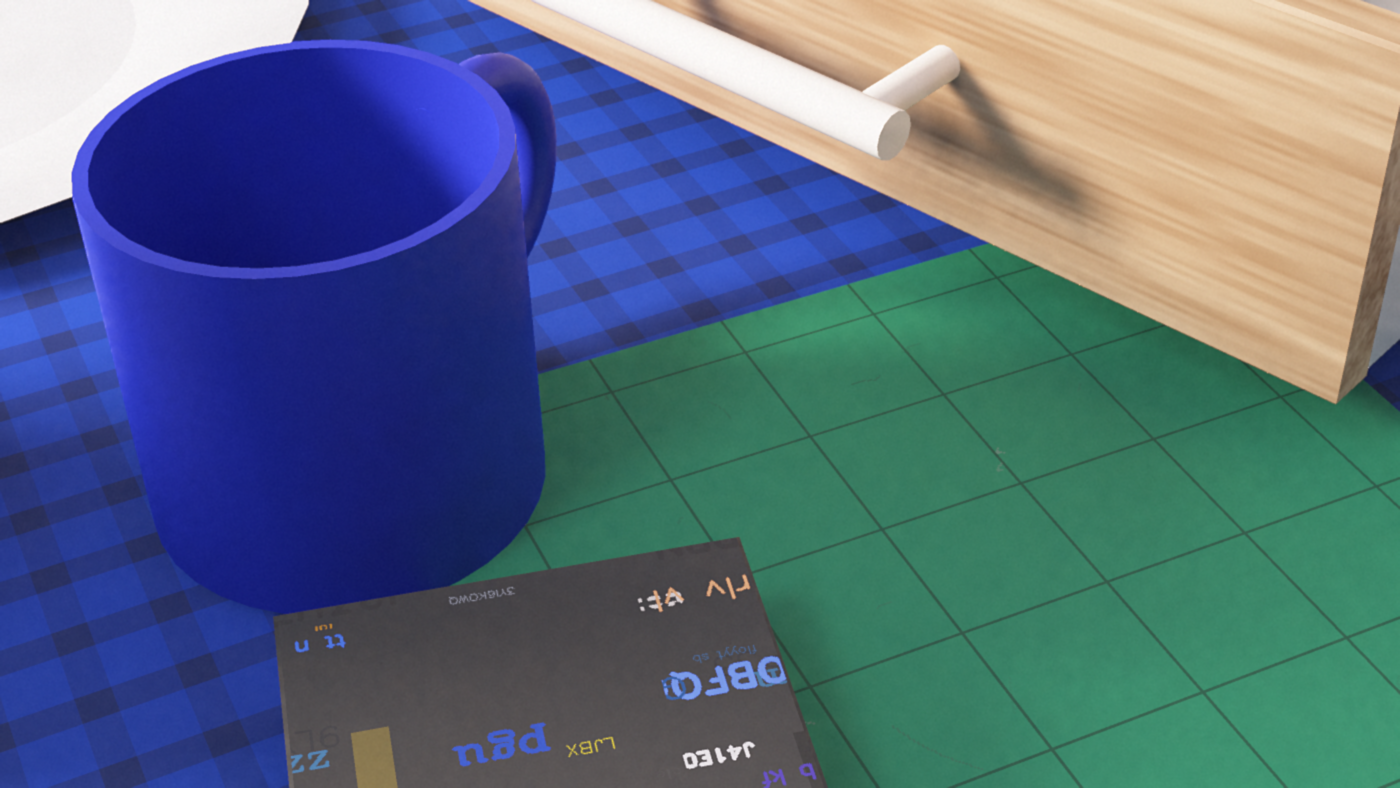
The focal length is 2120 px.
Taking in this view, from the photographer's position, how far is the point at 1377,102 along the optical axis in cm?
38.4

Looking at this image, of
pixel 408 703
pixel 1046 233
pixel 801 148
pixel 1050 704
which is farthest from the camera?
pixel 801 148

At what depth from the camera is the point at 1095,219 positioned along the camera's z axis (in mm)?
445

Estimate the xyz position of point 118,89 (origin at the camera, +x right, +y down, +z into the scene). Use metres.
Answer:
(-0.153, -0.080, 0.558)

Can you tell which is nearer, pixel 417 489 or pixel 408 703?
pixel 408 703

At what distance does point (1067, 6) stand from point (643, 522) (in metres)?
0.134

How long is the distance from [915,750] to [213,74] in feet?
0.620

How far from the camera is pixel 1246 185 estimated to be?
413 mm

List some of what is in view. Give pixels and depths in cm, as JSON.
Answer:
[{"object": "mug", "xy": [340, 363], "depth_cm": 37.5}]

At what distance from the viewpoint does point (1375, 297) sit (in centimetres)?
41.5

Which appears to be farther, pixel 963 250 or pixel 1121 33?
pixel 963 250

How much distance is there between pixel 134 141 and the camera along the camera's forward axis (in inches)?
16.12

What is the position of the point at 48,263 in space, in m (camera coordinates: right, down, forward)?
(-0.156, -0.031, 0.508)

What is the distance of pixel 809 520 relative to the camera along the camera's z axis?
16.92 inches

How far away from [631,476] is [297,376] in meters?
0.090

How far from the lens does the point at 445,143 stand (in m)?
0.427

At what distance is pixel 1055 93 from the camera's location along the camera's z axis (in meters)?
0.436

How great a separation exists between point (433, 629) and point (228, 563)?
57 millimetres
